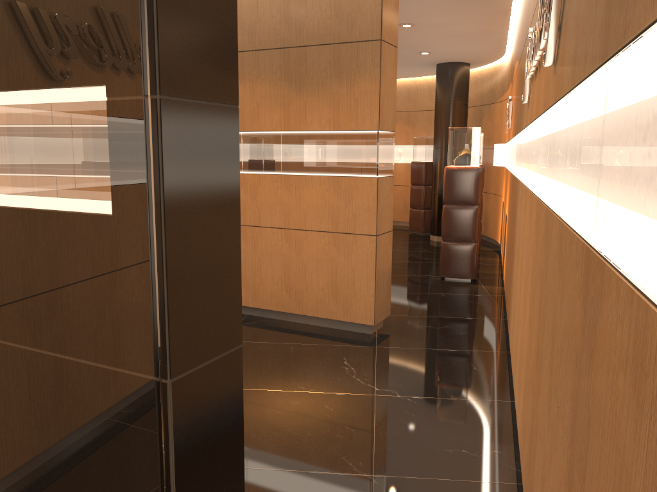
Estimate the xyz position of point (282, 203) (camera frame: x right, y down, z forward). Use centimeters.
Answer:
(-44, -41, 543)

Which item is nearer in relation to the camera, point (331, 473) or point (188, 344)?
point (188, 344)

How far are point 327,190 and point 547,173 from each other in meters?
2.97

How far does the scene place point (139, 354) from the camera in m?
1.68

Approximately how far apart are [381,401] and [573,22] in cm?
273

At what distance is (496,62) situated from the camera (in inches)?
411

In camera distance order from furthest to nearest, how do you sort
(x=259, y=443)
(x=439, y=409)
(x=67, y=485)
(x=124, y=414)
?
(x=439, y=409) > (x=259, y=443) > (x=124, y=414) > (x=67, y=485)

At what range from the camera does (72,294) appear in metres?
1.39

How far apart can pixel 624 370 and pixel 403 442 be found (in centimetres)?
256

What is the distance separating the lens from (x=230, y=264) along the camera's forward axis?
6.69 ft

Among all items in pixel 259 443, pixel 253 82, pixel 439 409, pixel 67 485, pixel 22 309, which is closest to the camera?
pixel 22 309

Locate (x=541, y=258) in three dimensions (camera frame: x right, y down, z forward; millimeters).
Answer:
(898, 53, 2403)

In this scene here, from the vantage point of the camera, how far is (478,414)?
12.0ft

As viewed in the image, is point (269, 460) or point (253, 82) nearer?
point (269, 460)

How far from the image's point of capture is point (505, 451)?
10.5ft

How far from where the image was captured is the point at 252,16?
529 cm

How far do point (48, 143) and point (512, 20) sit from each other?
7250 millimetres

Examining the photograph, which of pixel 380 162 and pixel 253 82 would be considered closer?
pixel 380 162

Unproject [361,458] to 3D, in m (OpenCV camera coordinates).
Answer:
(0.18, 1.17, 3.12)

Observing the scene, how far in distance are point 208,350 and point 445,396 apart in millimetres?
2415

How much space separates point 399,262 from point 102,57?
24.8 ft

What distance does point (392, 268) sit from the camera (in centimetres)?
828

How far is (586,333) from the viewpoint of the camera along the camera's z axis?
1.26m
